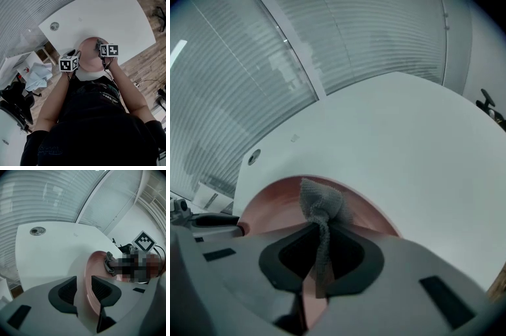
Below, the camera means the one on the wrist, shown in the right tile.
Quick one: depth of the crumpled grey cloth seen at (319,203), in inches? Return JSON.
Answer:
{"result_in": 3.8}
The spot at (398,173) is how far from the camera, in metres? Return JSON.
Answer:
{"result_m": 0.122}
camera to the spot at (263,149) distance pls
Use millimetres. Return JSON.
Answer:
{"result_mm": 262}
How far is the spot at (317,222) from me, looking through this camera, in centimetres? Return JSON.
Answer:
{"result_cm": 9.3}
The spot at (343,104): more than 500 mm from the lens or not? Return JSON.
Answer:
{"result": false}
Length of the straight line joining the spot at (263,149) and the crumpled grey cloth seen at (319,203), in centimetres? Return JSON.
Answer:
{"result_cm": 28.7}
